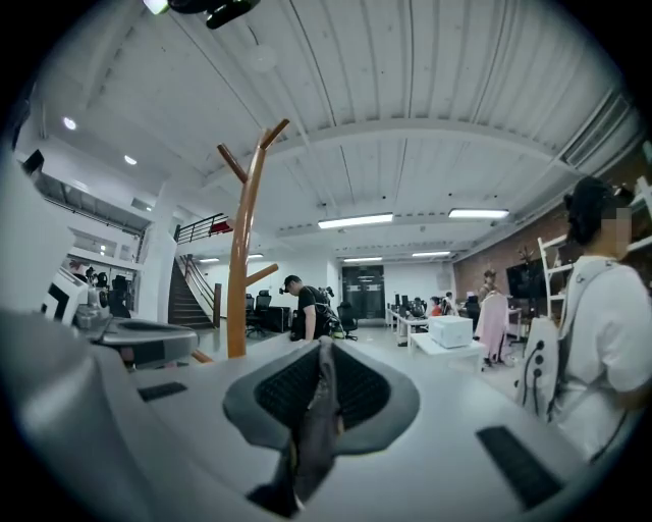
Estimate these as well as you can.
[request] Which sits further from the lens, the spot at (372, 235) or the spot at (347, 192)?
[reply] The spot at (372, 235).
[request] Which is closer to where the photo was taken from, the spot at (257, 318) or the spot at (230, 326)?
[reply] The spot at (230, 326).
[request] For my depth test, please say which of the spot at (445, 284) and the spot at (292, 164) is the farther object.
[reply] The spot at (445, 284).
[request] the camera and the spot at (315, 135) less than 3.1 ft apart?
[reply] No.
[request] Give me the direct distance from the spot at (372, 235) to the spot at (315, 135). In feet, please. Roughly is fine.
[reply] About 9 ft.
[request] How far would I have to move to get from the spot at (230, 326) to the spot at (257, 318) in a straight line? In feet, please. Roughly is fine.
[reply] About 14 ft.
[request] What's the straight distance from the spot at (292, 164) over to the spot at (347, 192)? In feet, please. Roughly is fine.
[reply] About 3 ft.
